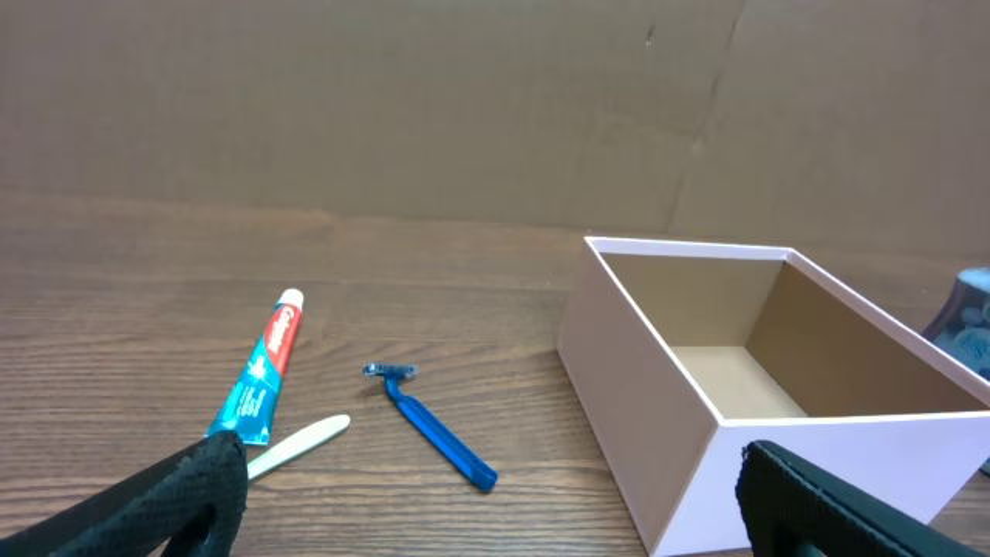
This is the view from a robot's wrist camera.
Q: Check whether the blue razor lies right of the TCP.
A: No.
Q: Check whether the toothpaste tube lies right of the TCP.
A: No.
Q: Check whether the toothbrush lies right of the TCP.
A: No.
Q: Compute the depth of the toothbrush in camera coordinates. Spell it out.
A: Twenty-nine centimetres.
